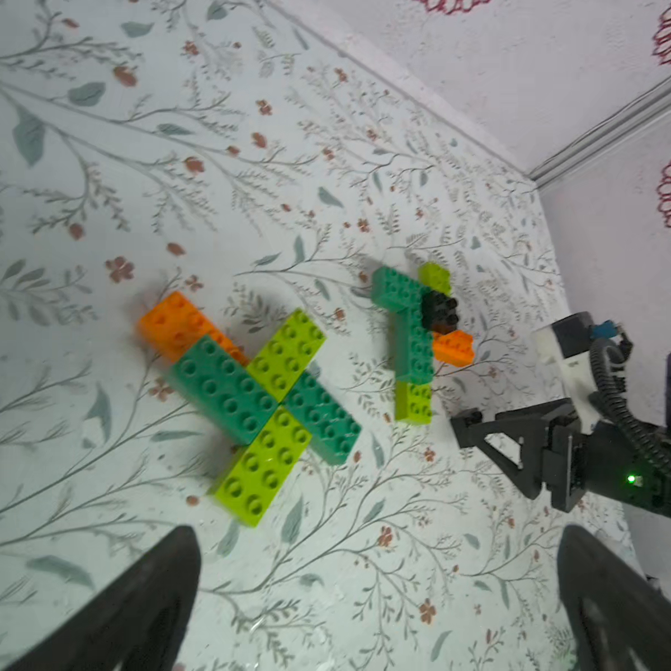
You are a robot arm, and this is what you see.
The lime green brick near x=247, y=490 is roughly 32 mm across.
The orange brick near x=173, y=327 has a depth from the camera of 242 mm.
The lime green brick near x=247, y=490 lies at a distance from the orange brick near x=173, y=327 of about 108 mm.
